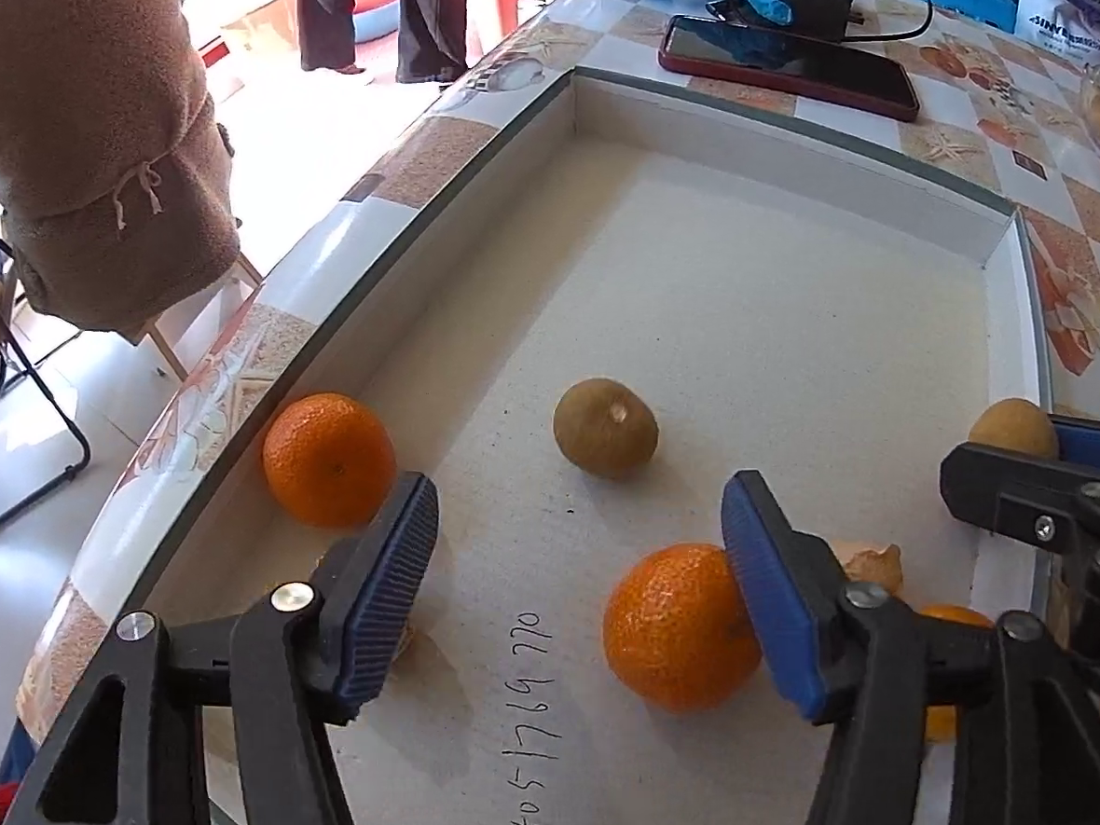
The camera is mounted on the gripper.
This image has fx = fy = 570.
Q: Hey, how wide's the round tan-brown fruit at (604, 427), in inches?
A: approx. 1.1 in
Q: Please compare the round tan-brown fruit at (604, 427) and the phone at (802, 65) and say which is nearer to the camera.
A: the round tan-brown fruit
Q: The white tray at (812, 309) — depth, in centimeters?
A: approx. 19.3 cm
